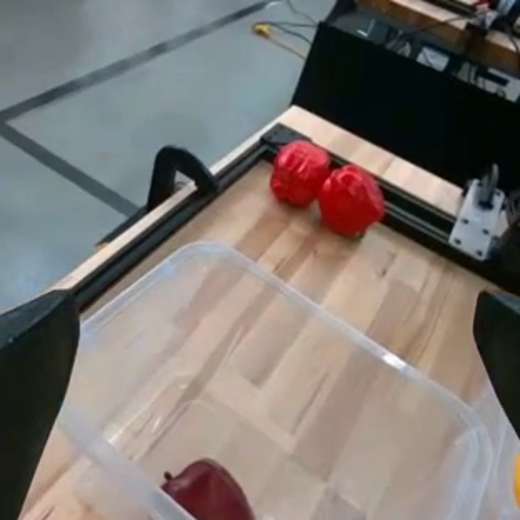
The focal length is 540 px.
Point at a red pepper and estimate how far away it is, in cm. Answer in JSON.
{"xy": [302, 160], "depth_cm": 71.4}
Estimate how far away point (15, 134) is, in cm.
212.6
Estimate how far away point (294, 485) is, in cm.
45.4
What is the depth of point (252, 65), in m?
3.00
